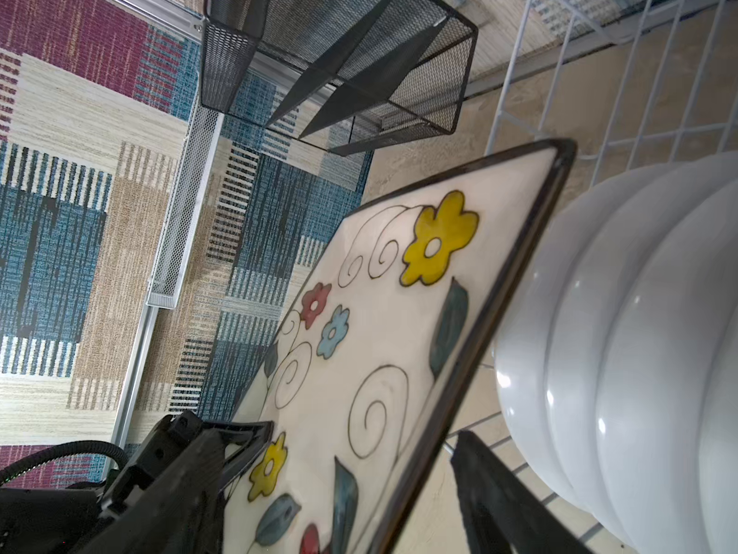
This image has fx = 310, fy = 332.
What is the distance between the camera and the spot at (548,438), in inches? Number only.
6.8
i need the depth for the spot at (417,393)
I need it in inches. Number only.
4.7
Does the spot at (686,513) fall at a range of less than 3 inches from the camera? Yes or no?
No
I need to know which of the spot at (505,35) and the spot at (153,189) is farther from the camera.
spot at (153,189)
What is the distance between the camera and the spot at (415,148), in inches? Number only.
24.4
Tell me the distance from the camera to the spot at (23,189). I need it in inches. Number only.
19.6
